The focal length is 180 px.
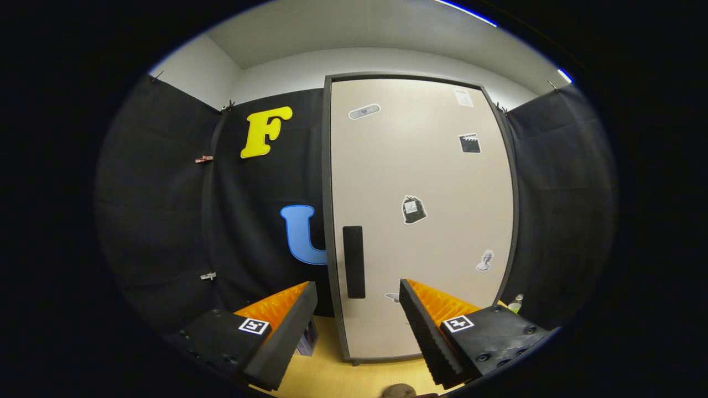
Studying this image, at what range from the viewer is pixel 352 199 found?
298mm

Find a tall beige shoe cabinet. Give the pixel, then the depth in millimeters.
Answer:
(420,221), 286 millimeters

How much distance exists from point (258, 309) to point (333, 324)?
0.715m

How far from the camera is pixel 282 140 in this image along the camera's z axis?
0.778 m

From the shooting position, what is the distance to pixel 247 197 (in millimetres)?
767

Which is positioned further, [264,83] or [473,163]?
[264,83]

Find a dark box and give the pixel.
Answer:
[307,340]

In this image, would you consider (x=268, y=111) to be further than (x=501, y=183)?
Yes

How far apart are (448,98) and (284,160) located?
732mm

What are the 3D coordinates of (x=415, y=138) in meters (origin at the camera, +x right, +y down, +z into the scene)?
(0.100, -0.136, 0.285)

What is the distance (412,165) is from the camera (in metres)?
0.286

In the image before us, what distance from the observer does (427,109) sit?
0.281 m

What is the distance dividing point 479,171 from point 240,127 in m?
1.107

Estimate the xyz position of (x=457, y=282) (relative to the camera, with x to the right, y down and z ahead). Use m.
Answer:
(0.188, 0.166, 0.278)

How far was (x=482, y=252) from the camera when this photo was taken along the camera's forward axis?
271 millimetres

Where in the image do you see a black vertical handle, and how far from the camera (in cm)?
(353, 261), 29.9 cm

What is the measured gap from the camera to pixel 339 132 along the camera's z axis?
0.300 metres

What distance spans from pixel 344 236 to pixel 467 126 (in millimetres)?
332

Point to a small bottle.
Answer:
(515, 303)

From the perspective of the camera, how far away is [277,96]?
78.6cm

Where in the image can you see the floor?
(326, 370)
